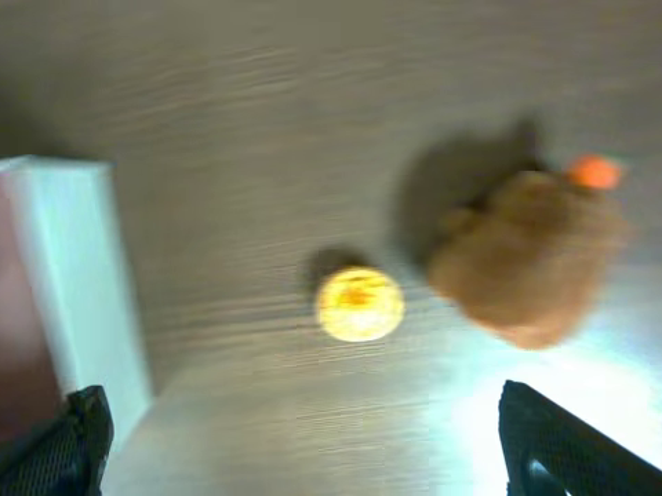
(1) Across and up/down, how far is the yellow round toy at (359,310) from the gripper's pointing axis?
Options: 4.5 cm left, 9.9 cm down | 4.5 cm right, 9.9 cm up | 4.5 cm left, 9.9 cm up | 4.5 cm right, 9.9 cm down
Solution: 4.5 cm right, 9.9 cm down
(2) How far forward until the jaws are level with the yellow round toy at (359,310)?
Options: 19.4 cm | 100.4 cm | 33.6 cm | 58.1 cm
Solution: 19.4 cm
